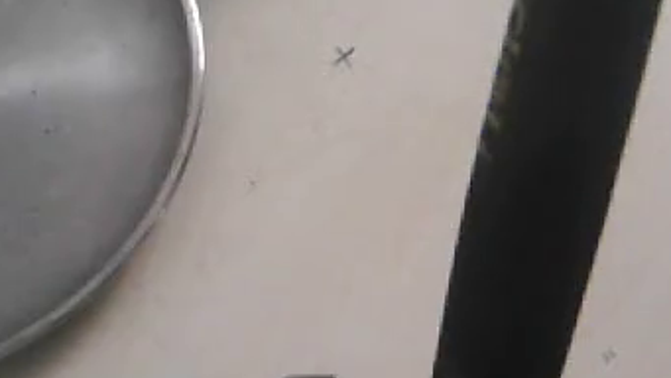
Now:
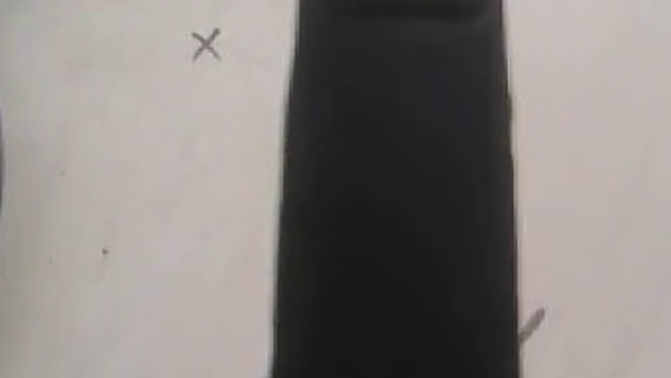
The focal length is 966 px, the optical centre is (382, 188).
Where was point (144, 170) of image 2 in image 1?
[287, 134]
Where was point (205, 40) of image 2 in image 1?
[344, 53]
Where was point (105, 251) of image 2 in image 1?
[252, 182]
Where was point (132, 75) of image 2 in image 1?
[291, 69]
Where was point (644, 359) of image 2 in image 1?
[608, 326]
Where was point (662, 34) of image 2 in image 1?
[668, 106]
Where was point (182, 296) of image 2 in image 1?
[297, 222]
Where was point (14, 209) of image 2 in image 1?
[197, 144]
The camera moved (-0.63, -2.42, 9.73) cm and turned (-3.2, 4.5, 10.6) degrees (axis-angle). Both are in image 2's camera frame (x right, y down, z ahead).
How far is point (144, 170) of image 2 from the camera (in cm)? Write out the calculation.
In image 1: (287, 134)
Lens distortion: small
Corrected for the turn = (287, 134) rotated by (3.2, -4.5, -10.6) degrees = (196, 105)
Parallax in y = 105 - 170 = -65 px
Pixels from centre = 105 - 188 = -83 px
Depth = (focal length · move down - pixels from centre · move ahead) / parallax = (966 · (-2.42) - (-83) · 9.73) / (-65) = (-2337.72 - (-807.59)) / (-65) = -1530.13 / (-65) = 23.5 cm
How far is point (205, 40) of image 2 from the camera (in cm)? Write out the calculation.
In image 1: (344, 53)
Lens distortion: small
Corrected for the turn = (344, 53) rotated by (3.2, -4.5, -10.6) degrees = (238, 13)
Parallax in x = 238 - 205 = 33 px
Pixels from centre = 238 - 382 = -144 px
Depth = (focal length · move right - pixels from centre · move ahead) / parallax = (966 · (-0.63) - (-144) · 9.73) / 33 = (-608.58 - (-1401.12)) / 33 = 792.54 / 33 = 24.0 cm
